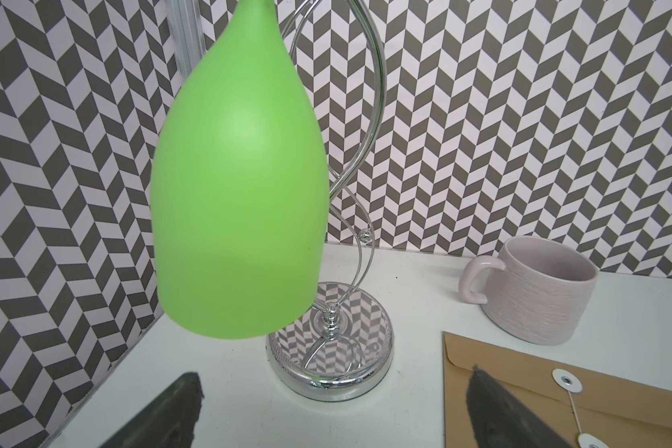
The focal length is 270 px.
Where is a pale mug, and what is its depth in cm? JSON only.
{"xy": [536, 295], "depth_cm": 30.3}
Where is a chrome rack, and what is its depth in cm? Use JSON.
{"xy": [331, 366], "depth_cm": 27.9}
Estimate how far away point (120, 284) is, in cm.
35.6
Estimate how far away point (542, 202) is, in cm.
43.9
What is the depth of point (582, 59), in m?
0.352
